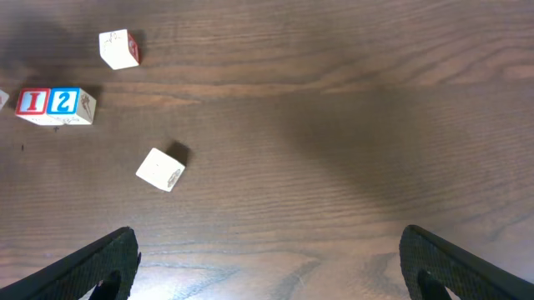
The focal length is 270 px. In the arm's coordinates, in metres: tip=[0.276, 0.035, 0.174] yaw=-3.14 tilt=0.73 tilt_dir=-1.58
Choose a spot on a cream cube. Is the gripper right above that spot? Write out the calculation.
Cream cube: at (71, 108)
Spot straight below the gripper: (262, 237)
Gap right in the picture: about -0.193 m
Gap up in the picture: about 0.121 m
Picture right, in the arm's axes = (cos(yaw), sin(yaw)) = (cos(-3.14), sin(-3.14)) = (-1.000, -0.002)
Picture up, in the arm's axes = (-sin(yaw), cos(yaw)) = (0.002, -1.000)
Move = gap right * picture right + gap up * picture up = -0.193 * (-1.000, -0.002) + 0.121 * (0.002, -1.000) = (0.193, -0.121) m
New position = tip + move = (0.276, 0.035) + (0.193, -0.121) = (0.469, -0.086) m
Length of the move = sqrt(0.193^2 + (-0.121)^2) = 0.228 m
Lined up (within 0.02 m)? 0.228 >= 0.02, so no
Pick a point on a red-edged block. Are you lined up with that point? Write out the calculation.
Red-edged block: at (34, 97)
Spot straight below the gripper: (262, 237)
Gap right in the picture: about -0.233 m
Gap up in the picture: about 0.133 m
Picture right, in the arm's axes = (cos(yaw), sin(yaw)) = (cos(-3.14), sin(-3.14)) = (-1.000, -0.002)
Picture up, in the arm's axes = (-sin(yaw), cos(yaw)) = (0.002, -1.000)
Move = gap right * picture right + gap up * picture up = -0.233 * (-1.000, -0.002) + 0.133 * (0.002, -1.000) = (0.233, -0.133) m
New position = tip + move = (0.276, 0.035) + (0.233, -0.133) = (0.509, -0.098) m
Length of the move = sqrt(0.233^2 + (-0.133)^2) = 0.268 m
Lined up (within 0.02 m)? 0.268 >= 0.02, so no
